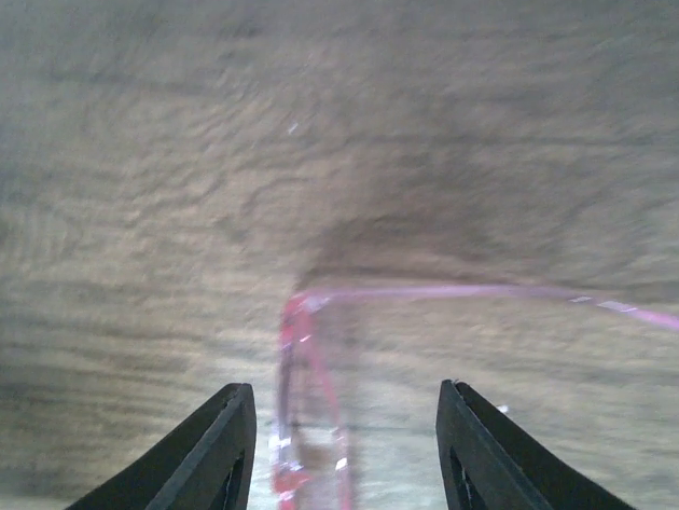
<question>Range to the point at <628, 493>?
1. 392 mm
2. 243 mm
3. 633 mm
4. 151 mm</question>
<answer>4</answer>
<question>i need the depth for the point at <180, 102>
1. 250 mm
2. 171 mm</question>
<answer>2</answer>
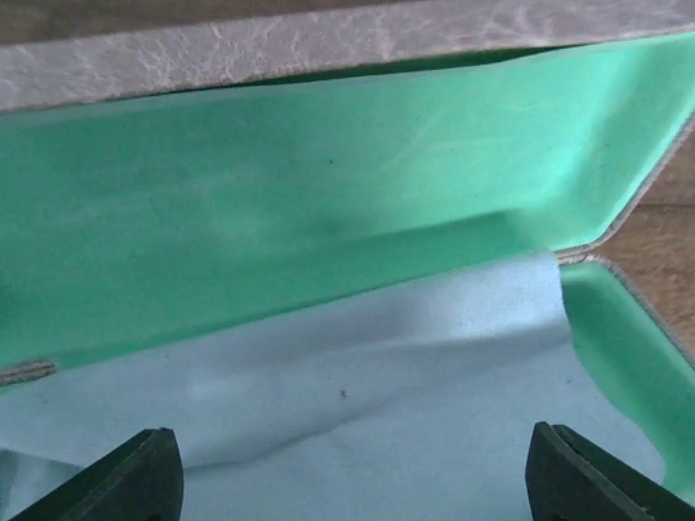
<question>Range to the point at <315, 5>?
1. 132 mm
2. 548 mm
3. 269 mm
4. 65 mm</question>
<answer>1</answer>
<question>i need the depth for the point at <522, 137>
1. 195 mm
2. 530 mm
3. 322 mm
4. 119 mm</question>
<answer>4</answer>
